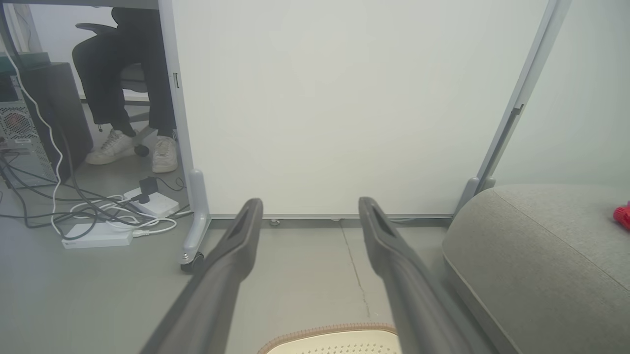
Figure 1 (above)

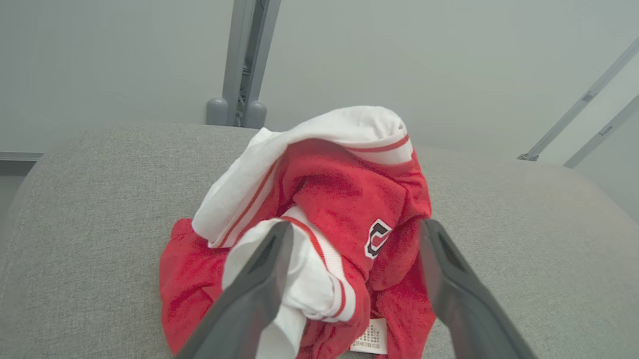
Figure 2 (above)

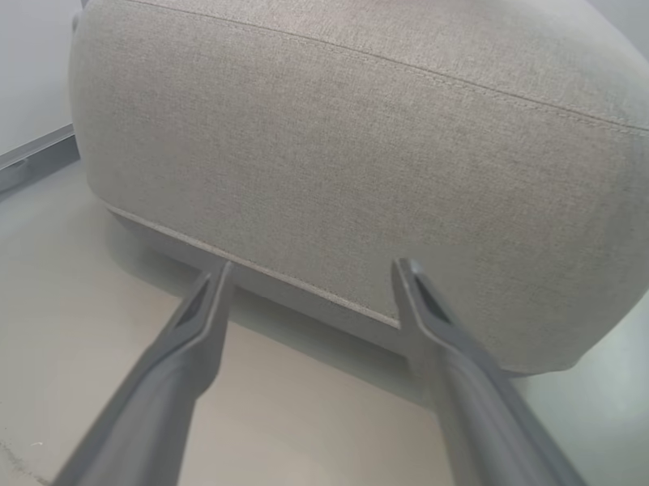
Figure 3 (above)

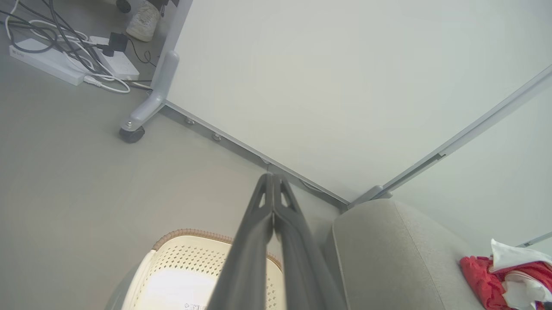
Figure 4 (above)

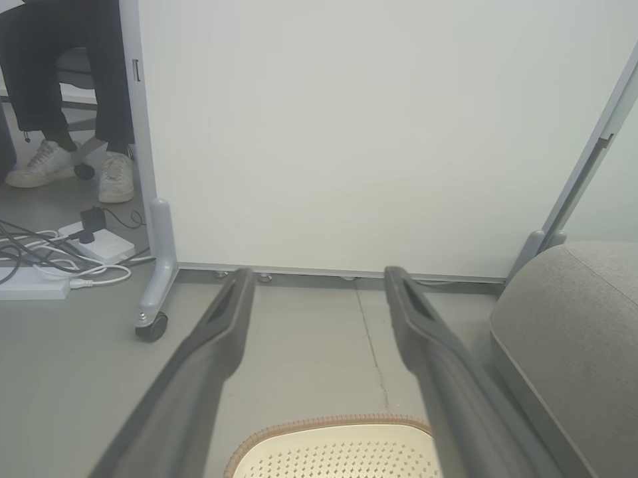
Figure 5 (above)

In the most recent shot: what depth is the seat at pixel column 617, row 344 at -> Approximately 40.6 cm.
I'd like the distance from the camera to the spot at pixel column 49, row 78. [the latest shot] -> Approximately 101.1 cm.
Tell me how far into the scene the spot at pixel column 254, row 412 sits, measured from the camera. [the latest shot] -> Approximately 55.5 cm.
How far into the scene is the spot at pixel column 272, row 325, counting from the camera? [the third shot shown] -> Approximately 47.0 cm.
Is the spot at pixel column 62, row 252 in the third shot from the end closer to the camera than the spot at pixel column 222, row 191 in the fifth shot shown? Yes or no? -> Yes.
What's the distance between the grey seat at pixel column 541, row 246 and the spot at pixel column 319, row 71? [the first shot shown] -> Approximately 58.0 cm.
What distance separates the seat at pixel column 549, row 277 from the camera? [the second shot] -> Approximately 32.0 cm.
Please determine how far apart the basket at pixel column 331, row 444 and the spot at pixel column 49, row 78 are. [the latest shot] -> Approximately 133.2 cm.
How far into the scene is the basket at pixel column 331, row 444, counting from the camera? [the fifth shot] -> Approximately 40.6 cm.
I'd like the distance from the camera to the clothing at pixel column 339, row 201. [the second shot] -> Approximately 13.5 cm.
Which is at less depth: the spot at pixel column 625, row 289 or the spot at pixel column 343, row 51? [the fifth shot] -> The spot at pixel column 625, row 289.
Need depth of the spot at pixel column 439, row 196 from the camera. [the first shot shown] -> Approximately 86.8 cm.
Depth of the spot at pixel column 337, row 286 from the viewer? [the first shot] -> Approximately 65.0 cm.
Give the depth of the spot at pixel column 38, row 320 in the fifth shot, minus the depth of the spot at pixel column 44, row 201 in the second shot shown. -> 41.3 cm.
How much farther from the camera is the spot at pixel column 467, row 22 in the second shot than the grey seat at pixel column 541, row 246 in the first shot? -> 23.8 cm.
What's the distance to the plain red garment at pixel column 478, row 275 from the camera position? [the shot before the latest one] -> Approximately 43.3 cm.
